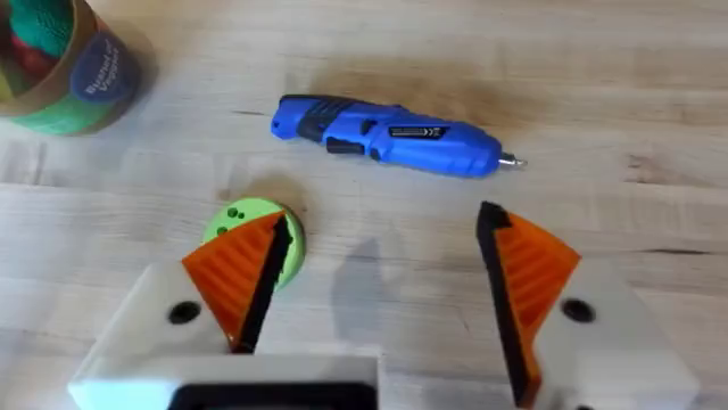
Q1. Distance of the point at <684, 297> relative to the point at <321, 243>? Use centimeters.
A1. 31.7cm

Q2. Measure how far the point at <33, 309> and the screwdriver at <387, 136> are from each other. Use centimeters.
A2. 37.8cm

